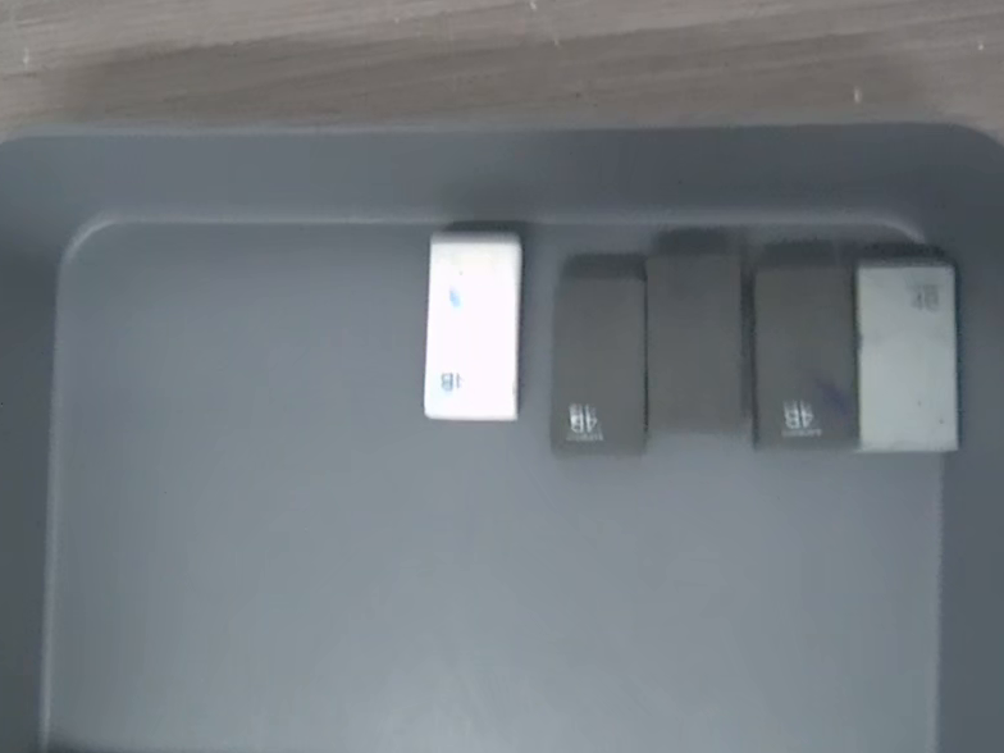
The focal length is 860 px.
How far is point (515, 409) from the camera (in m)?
0.232
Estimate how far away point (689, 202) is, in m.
0.231
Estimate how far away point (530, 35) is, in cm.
24.7
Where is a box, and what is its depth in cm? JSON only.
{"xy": [457, 612], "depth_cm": 24.2}
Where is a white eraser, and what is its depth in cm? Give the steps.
Pixel: (470, 327)
Edges: (425, 324), (520, 327)
Apparent span = √((520 - 425)² + (327 - 324)²) = 95 px
True span ≈ 2.6 cm
Distance = focal length · true span / apparent span = 860 · 2.6 / 95 = 23.5 cm
